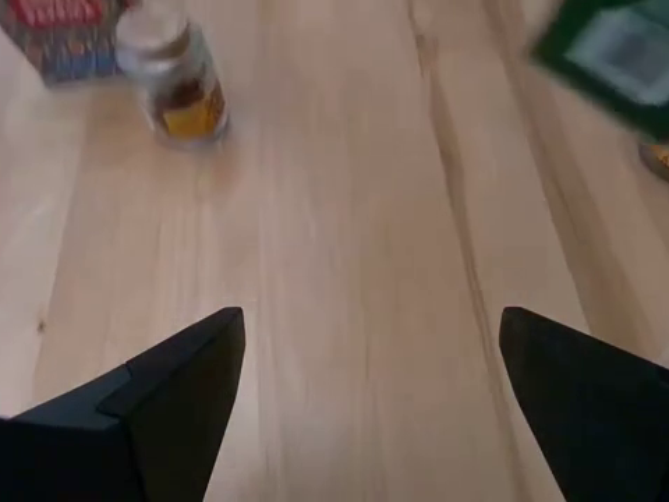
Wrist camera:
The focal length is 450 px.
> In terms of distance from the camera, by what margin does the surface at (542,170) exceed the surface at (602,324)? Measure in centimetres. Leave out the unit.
3.5
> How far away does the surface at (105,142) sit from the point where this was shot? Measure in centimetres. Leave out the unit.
23.7
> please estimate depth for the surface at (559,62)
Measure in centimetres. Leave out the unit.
13.7
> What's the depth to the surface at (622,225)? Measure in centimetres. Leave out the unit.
21.3
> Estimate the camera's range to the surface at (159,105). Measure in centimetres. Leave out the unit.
20.7
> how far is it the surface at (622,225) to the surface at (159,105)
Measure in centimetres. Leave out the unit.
22.4
